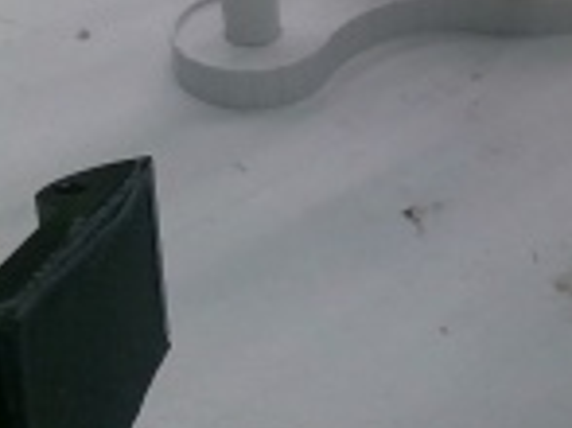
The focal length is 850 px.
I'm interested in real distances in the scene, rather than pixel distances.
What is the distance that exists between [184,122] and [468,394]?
13.9 cm

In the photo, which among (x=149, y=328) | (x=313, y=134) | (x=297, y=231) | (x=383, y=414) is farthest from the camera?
(x=313, y=134)

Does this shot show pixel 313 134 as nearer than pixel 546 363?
No

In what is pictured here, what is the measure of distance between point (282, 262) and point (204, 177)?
4.5 cm

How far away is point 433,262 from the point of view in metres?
0.239

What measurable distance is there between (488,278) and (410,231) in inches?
1.11

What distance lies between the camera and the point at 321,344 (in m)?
0.222

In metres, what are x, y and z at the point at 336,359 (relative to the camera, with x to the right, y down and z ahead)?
(0.014, 0.038, 0.219)

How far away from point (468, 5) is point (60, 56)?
15.5 centimetres

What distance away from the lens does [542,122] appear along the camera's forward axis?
28.2 cm

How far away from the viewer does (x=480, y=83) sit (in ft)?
0.982

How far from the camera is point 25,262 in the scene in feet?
0.264

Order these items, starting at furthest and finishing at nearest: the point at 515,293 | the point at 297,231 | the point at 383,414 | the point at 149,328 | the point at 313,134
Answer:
the point at 313,134 → the point at 297,231 → the point at 515,293 → the point at 383,414 → the point at 149,328

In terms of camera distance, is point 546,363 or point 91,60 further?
point 91,60

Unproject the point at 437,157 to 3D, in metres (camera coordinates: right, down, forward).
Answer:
(0.050, -0.018, 0.272)

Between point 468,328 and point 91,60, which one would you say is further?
point 91,60

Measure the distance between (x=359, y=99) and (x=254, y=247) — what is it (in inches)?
3.01

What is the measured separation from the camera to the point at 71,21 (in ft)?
1.121

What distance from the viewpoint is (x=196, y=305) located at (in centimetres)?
23.5

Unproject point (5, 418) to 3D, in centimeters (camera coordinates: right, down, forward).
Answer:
(-2.2, 1.7, 7.2)

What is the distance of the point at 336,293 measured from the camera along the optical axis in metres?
0.234

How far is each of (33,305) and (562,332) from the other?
175 mm

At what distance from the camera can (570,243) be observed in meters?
0.241
